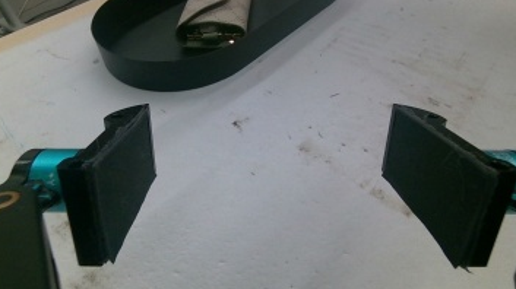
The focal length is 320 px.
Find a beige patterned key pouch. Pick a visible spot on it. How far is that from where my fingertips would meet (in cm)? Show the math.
Where the fingertips would meet: at (270, 137), depth ≈ 11.2 cm
Beige patterned key pouch: at (212, 27), depth ≈ 28.0 cm
Ahead = object depth - fingertip depth = 28.0 - 11.2 = 16.8 cm
Right of the fingertips ≈ -3.5 cm
Down from the fingertips ≈ -8.8 cm
Straight-line distance = √(ahead² + right² + down²) = √(16.8² + (-3.5)² + (-8.8)²) = 19.3 cm
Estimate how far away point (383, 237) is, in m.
0.163
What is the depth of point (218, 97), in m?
0.246
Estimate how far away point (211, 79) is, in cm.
25.3
